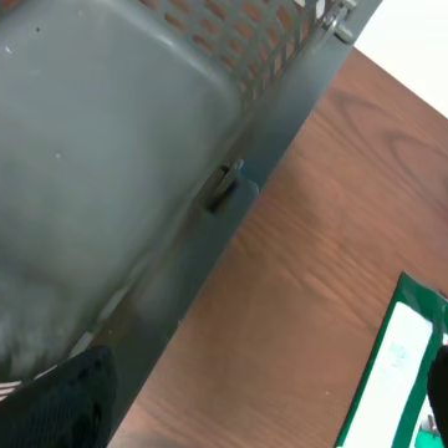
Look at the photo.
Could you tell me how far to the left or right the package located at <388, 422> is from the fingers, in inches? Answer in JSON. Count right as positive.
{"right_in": 5.0}
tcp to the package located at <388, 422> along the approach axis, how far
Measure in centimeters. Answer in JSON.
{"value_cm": 21.8}
